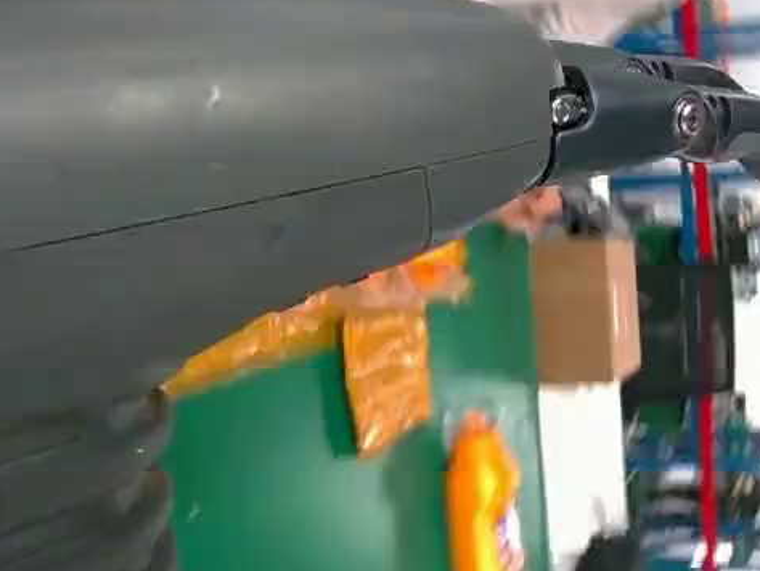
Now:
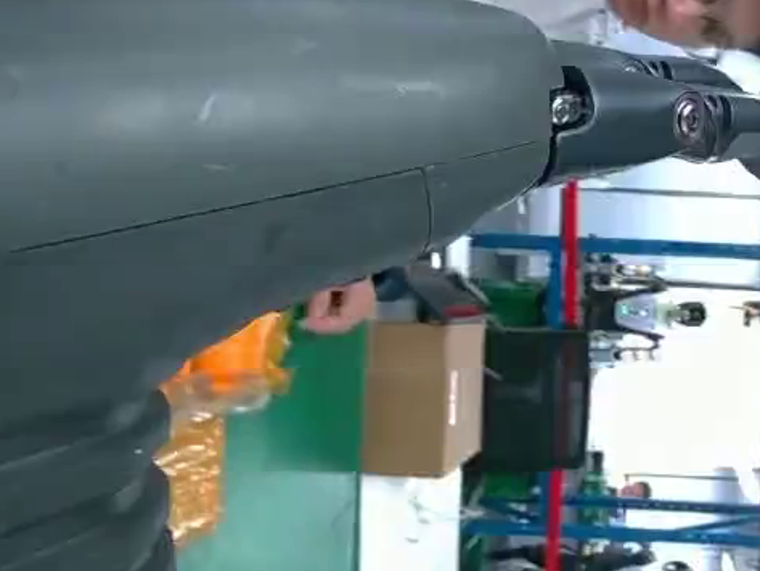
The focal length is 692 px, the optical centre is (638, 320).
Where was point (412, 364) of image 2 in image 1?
[573, 280]
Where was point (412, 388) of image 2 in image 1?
[575, 300]
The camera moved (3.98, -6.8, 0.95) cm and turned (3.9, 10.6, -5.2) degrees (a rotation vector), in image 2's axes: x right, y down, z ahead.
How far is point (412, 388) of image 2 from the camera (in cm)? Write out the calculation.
Match in image 1: (575, 300)
Lens distortion: small
Corrected for the turn = (575, 300) rotated by (-3.9, -10.6, 5.2) degrees = (442, 336)
Shift in y = 336 - 388 = -52 px
Pixels from centre = 336 - 320 = 16 px
Depth = (focal length * move down - pixels from centre * move ahead) / shift = (692 * (-6.8) - 16 * 0.95) / (-52) = (-4705.6 - 15.2) / (-52) = -4720.8 / (-52) = 90.8 cm
